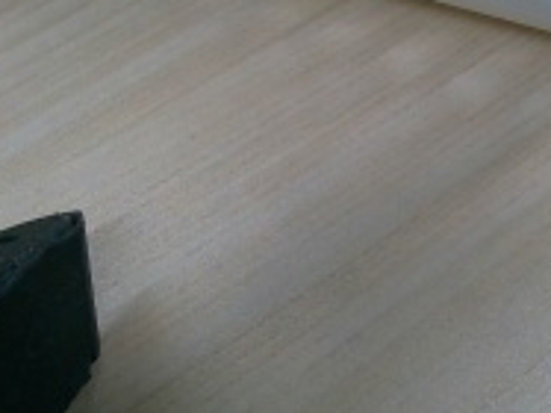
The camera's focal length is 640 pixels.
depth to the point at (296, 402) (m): 0.098
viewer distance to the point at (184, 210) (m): 0.113
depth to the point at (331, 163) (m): 0.114
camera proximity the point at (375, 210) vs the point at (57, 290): point at (57, 290)
